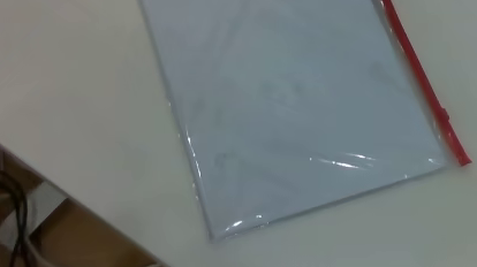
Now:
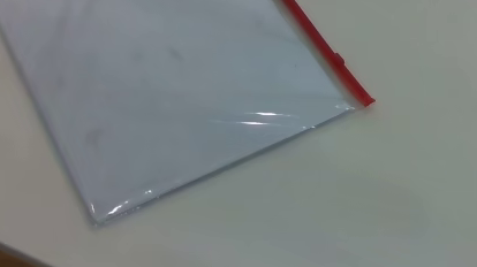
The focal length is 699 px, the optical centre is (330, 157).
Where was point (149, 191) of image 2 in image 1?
[259, 216]
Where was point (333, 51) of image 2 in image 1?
[441, 105]
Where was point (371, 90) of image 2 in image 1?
[469, 151]
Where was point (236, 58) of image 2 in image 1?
[352, 101]
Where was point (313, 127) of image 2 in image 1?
[411, 178]
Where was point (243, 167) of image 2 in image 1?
[343, 206]
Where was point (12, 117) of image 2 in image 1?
[156, 131]
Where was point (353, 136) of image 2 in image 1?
[445, 192]
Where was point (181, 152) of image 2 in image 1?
[292, 184]
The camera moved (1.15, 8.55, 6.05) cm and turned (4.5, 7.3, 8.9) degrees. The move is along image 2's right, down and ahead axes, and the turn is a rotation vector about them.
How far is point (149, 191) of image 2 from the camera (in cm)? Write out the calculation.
In image 1: (259, 216)
Lens distortion: small
Without the rotation = (259, 216) rotated by (-4.5, -7.3, -8.9) degrees = (181, 291)
Shift in y = 291 − 191 = 100 px
Pixels from centre = 291 − 157 = 134 px
Depth = (focal length × move down − pixels from centre × move ahead) ÷ shift = (699 × 8.55 − 134 × 6.05) ÷ 100 = (5976.45 − 810.7) ÷ 100 = 5165.75 ÷ 100 = 51.7 cm
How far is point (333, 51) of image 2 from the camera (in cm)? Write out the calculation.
In image 1: (441, 105)
Lens distortion: small
Without the rotation = (441, 105) rotated by (-4.5, -7.3, -8.9) degrees = (346, 151)
Shift in y = 151 − 51 = 100 px
Pixels from centre = 151 − 157 = -6 px
Depth = (focal length × move down − pixels from centre × move ahead) ÷ shift = (699 × 8.55 − (-6) × 6.05) ÷ 100 = (5976.45 − (-36.3)) ÷ 100 = 6012.75 ÷ 100 = 60.1 cm
